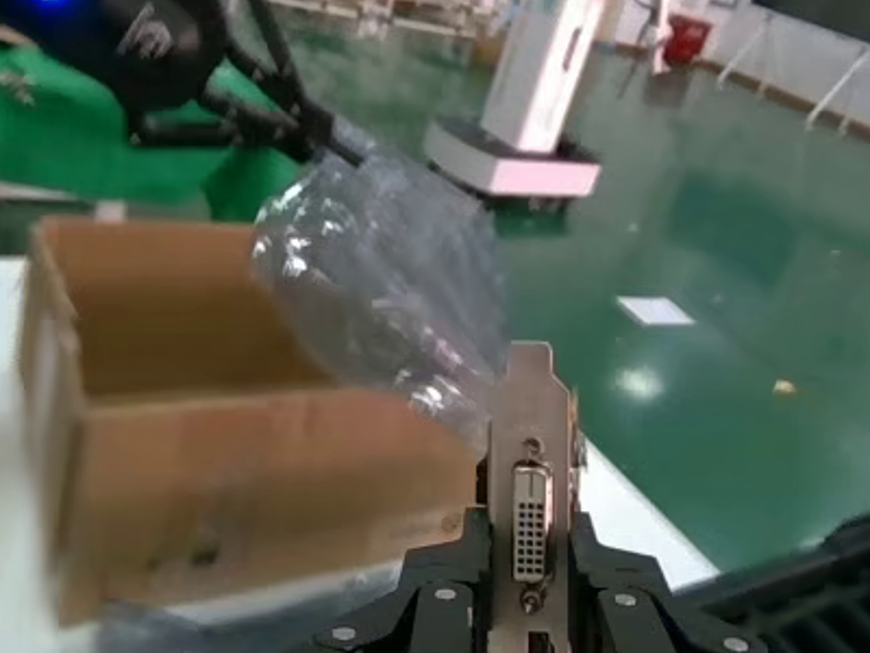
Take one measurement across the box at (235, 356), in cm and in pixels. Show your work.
Actual size ~ 28.8 cm
Endpoints: (212, 225), (275, 581)
Size in pixels = sqrt((275 - 212)**2 + (581 - 225)**2) = 362 px
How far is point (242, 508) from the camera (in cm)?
54.6
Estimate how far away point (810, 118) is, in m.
7.820
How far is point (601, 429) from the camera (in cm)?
224.2
